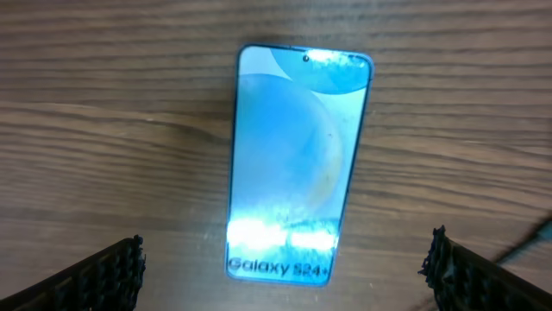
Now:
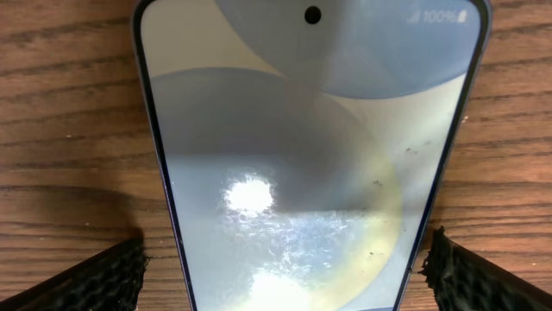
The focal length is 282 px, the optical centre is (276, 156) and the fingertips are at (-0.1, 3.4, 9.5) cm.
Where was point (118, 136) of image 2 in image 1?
[215, 102]
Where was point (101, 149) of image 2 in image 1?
[205, 108]
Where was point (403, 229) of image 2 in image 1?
[343, 163]
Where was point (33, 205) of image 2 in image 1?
[162, 133]
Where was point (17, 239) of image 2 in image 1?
[147, 153]
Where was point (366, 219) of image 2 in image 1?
[325, 156]
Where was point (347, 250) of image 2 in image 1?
[316, 174]
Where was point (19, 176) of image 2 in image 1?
[162, 117]
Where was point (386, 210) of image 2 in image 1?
[335, 151]
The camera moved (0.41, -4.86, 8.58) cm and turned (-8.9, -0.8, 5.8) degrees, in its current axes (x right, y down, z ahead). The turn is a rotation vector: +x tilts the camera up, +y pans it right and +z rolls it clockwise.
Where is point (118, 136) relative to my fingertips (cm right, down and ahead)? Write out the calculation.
Match in image 1: (215, 102)
Lens distortion: small
With the camera's turn undone = (215, 102) rotated by (8.9, 0.8, -5.8) degrees = (209, 62)
Shift in x = 209 - 118 = 91 px
Pixels from centre = 209 - 276 = -67 px
Depth = (focal length * move right - pixels from centre * move ahead) / shift = (282 * 0.41 - (-67) * 8.58) / 91 = (115.62 - (-574.86)) / 91 = 690.48 / 91 = 7.6 cm
Right of the camera = (x - centre x) * depth / focal length = (118 - 276) * 7.6 / 282 = -4.3 cm
Down from the camera = (y - centre y) * depth / focal length = (136 - 156) * 7.6 / 282 = -0.5 cm
Offset = (right, down, depth) - fingertips = (-4.3, -0.5, 7.6) - (-0.1, 3.4, 9.5) = (-4.2, -3.9, -1.9) cm
Between the fingers? no
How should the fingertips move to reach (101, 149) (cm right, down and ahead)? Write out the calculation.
Match in image 1: (205, 108)
Lens distortion: small
With the camera's turn undone = (205, 108) rotated by (8.9, 0.8, -5.8) degrees = (200, 69)
Shift in x = 200 - 101 = 99 px
Pixels from centre = 200 - 276 = -76 px
Depth = (focal length * move right - pixels from centre * move ahead) / shift = (282 * 0.41 - (-76) * 8.58) / 99 = (115.62 - (-652.08)) / 99 = 767.7 / 99 = 7.8 cm
Right of the camera = (x - centre x) * depth / focal length = (101 - 276) * 7.8 / 282 = -4.8 cm
Down from the camera = (y - centre y) * depth / focal length = (149 - 156) * 7.8 / 282 = -0.2 cm
Offset = (right, down, depth) - fingertips = (-4.8, -0.2, 7.8) - (-0.1, 3.4, 9.5) = (-4.7, -3.6, -1.7) cm
Between the fingers? no
